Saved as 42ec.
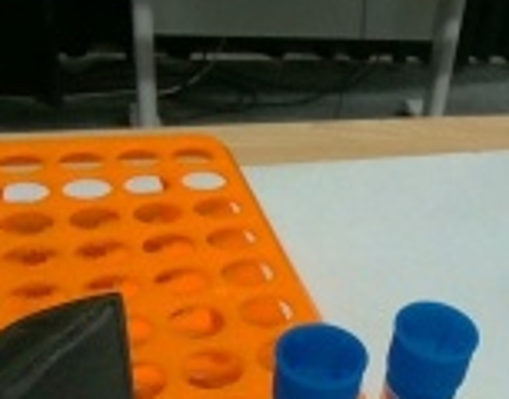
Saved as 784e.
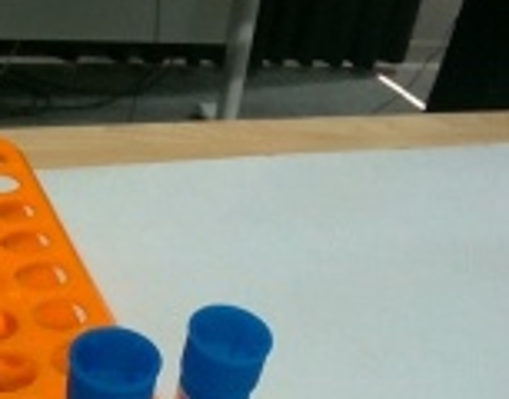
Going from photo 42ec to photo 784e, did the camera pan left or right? right
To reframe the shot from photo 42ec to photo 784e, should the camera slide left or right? right
